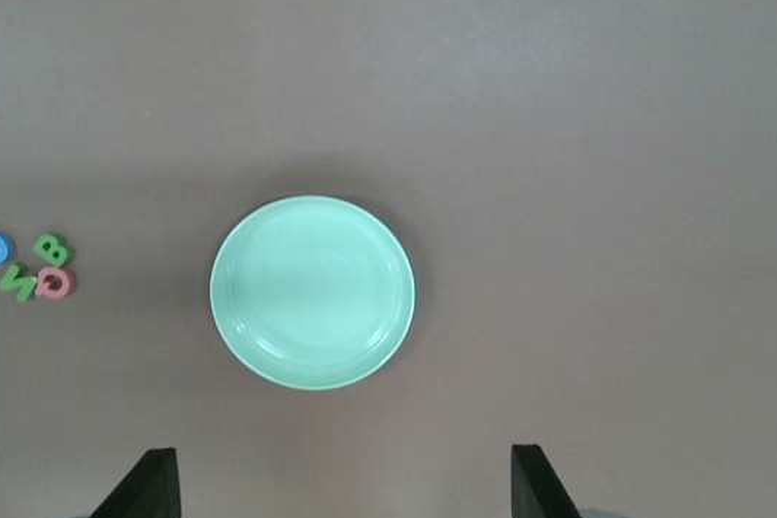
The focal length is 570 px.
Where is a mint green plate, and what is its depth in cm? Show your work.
Location: (312, 280)
Endpoints: (210, 292), (414, 292)
Span in the image = 414 - 210 = 204 px
Actual span: about 19.7 cm
Depth = focal length * actual span / span in the image = 570 * 19.7 / 204 = 55.0 cm
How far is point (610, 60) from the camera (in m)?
0.519
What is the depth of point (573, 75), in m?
0.522
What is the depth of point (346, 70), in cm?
51.9
